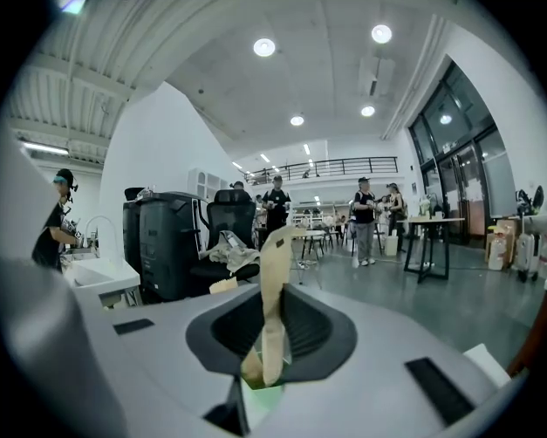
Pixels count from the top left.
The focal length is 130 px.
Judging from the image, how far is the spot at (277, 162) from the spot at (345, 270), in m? 6.04 m
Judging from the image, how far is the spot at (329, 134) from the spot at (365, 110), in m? 1.95 m
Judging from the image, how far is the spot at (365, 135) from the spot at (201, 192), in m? 6.72 m
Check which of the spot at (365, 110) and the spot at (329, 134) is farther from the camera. the spot at (329, 134)
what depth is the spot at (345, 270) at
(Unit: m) 1.85 m
